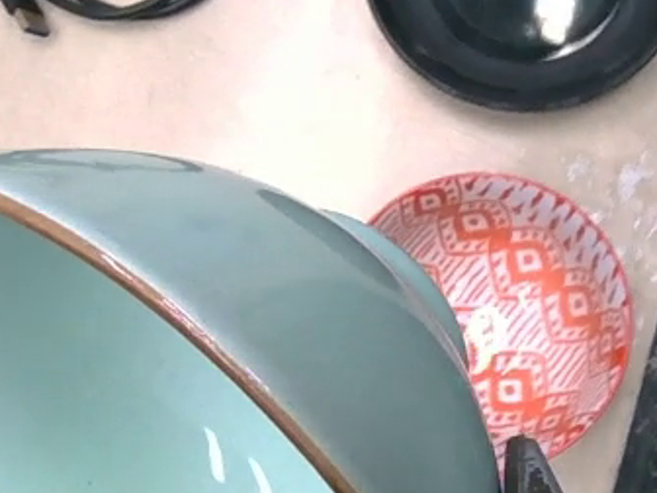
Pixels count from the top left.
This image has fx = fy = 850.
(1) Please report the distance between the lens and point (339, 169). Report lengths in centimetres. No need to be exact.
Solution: Roughly 40 centimetres
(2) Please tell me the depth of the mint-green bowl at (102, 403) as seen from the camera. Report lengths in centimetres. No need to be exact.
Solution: Roughly 17 centimetres
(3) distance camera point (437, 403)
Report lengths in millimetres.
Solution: Roughly 105 millimetres
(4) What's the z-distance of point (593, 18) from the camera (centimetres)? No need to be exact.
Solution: Roughly 37 centimetres
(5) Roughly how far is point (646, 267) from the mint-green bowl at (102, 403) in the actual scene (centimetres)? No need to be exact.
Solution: Roughly 26 centimetres
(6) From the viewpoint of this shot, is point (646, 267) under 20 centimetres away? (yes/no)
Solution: No
